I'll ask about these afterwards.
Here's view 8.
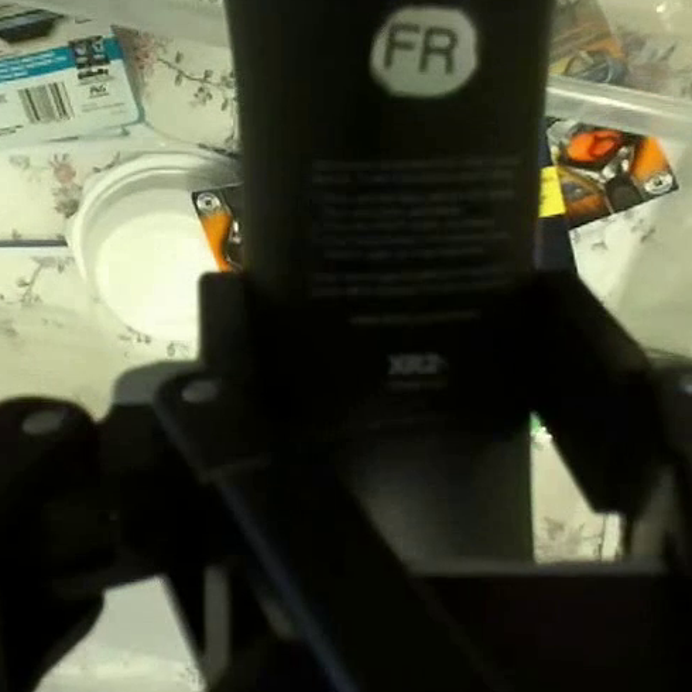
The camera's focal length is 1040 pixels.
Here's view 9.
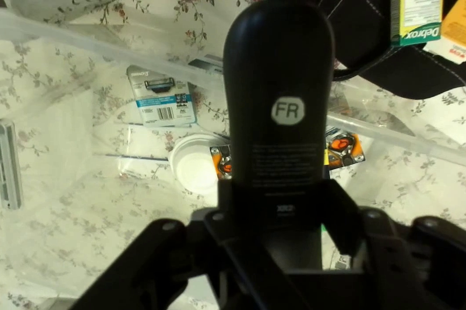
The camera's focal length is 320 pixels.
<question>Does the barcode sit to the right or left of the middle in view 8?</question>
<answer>left</answer>
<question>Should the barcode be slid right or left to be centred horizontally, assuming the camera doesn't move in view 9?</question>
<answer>right</answer>
